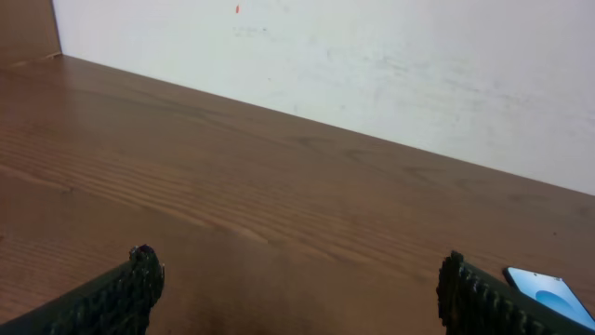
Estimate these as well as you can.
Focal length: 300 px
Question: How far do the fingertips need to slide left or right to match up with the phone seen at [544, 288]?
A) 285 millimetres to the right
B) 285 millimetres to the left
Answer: A

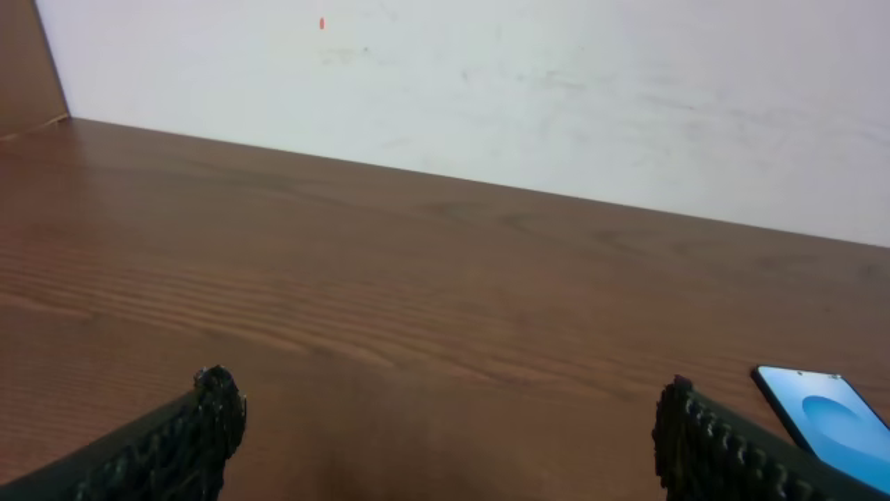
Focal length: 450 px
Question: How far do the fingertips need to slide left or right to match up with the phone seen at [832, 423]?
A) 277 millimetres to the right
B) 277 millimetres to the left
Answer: A

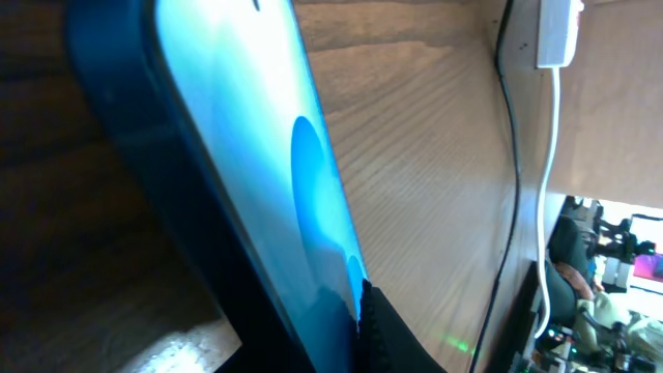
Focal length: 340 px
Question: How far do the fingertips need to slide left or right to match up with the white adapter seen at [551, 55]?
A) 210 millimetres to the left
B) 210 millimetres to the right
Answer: B

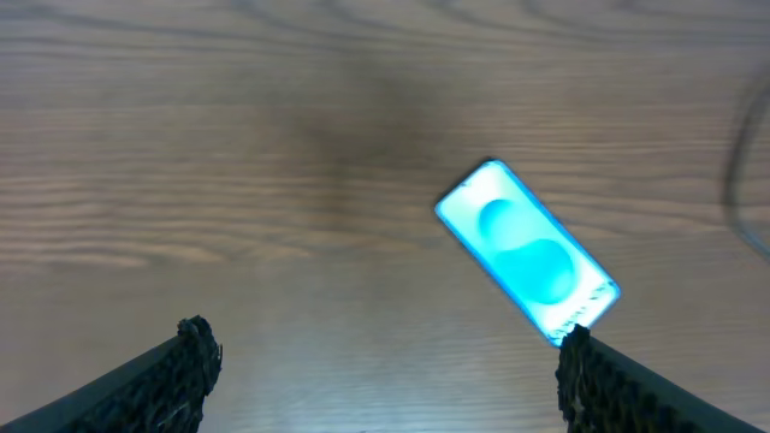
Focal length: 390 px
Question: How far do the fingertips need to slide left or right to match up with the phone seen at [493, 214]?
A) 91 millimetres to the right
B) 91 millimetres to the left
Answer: A

